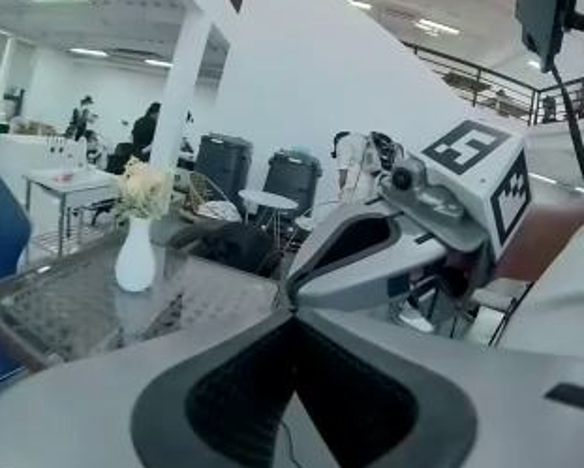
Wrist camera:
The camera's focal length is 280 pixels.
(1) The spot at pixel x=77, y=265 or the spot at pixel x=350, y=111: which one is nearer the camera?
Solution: The spot at pixel x=77, y=265 is closest.
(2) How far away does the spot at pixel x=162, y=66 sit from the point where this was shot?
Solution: It's 4.2 metres away.
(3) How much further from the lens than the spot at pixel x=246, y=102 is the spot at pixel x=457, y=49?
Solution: Roughly 1.2 metres farther from the camera.
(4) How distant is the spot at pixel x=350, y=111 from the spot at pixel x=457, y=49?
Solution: Roughly 3.8 metres.
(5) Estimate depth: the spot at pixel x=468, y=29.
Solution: It's roughly 4.4 metres from the lens.
